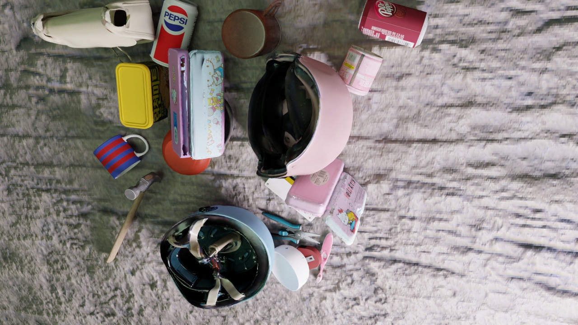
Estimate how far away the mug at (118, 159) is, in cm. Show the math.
Opposite edges: (104, 167), (143, 137)
True size ≈ 11.5 cm
Size in pixels = √((143 - 104)² + (167 - 137)²) = 49 px
Focal length ≈ 410 px
Distance from the camera = focal length × true size / size in pixels = 410 × 11.5 / 49 = 96.2 cm
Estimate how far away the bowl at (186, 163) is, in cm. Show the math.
Opposite edges: (163, 140), (205, 169)
True size ≈ 11.8 cm
Size in pixels = √((205 - 163)² + (169 - 140)²) = 51 px
Distance from the camera = focal length × true size / size in pixels = 410 × 11.8 / 51 = 94.9 cm
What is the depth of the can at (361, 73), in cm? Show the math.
Opposite edges: (368, 51), (350, 92)
True size ≈ 8.5 cm
Size in pixels = √((368 - 350)² + (92 - 51)²) = 45 px
Distance from the camera = focal length × true size / size in pixels = 410 × 8.5 / 45 = 77.4 cm
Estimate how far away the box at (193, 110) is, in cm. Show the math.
Opposite edges: (195, 49), (198, 159)
True size ≈ 22.0 cm
Size in pixels = √((198 - 195)² + (159 - 49)²) = 110 px
Distance from the camera = focal length × true size / size in pixels = 410 × 22.0 / 110 = 82.0 cm
